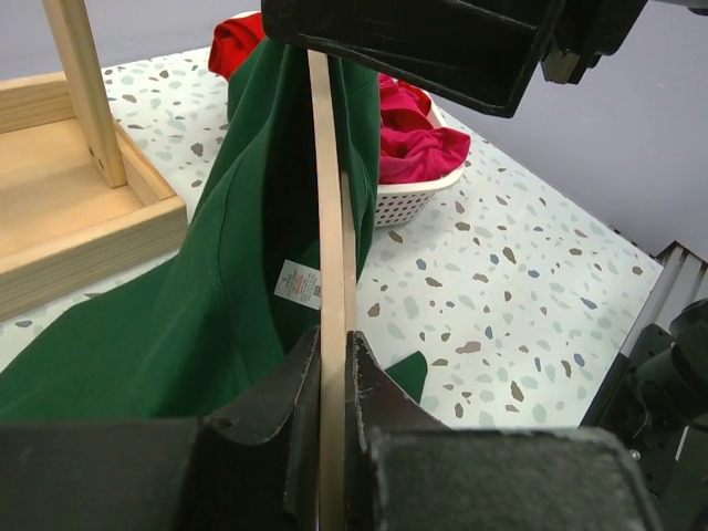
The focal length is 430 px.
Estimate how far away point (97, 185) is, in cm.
43.9
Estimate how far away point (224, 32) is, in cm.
43.1
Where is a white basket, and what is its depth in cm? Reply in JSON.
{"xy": [399, 201], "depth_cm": 45.4}
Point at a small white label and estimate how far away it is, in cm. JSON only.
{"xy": [299, 284], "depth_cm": 28.6}
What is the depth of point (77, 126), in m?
0.482
